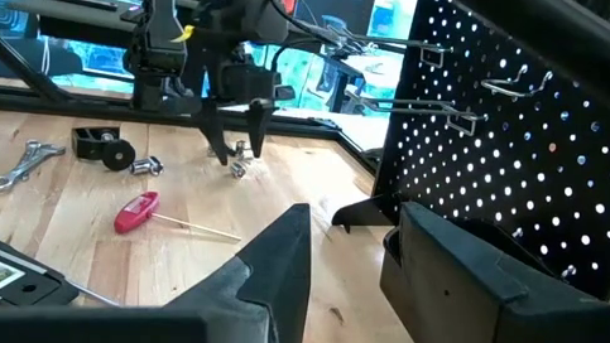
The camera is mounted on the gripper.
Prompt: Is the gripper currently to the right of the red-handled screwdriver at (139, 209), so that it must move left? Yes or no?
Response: Yes

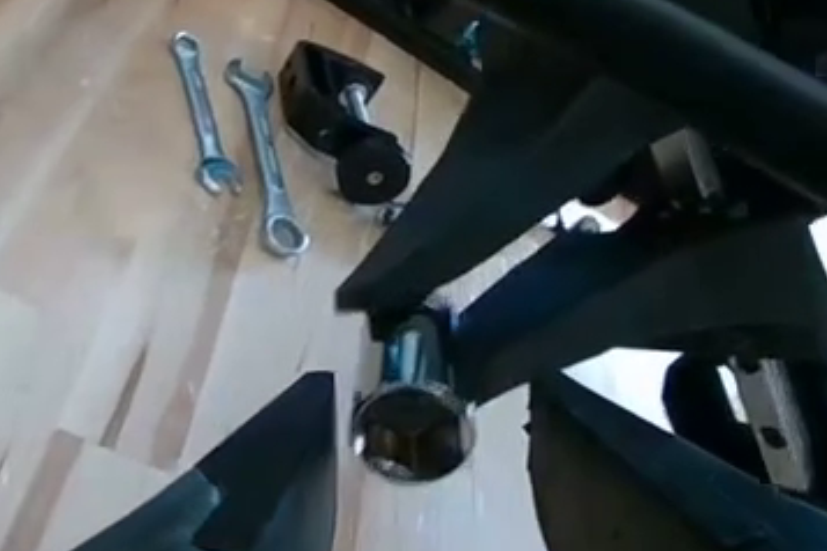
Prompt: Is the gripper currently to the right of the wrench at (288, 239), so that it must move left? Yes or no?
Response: Yes

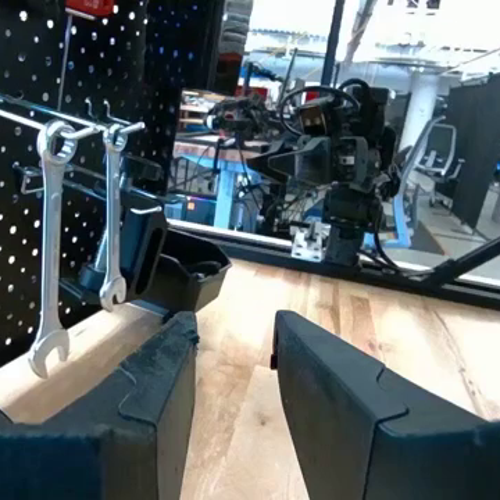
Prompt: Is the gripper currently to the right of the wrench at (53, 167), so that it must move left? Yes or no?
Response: Yes

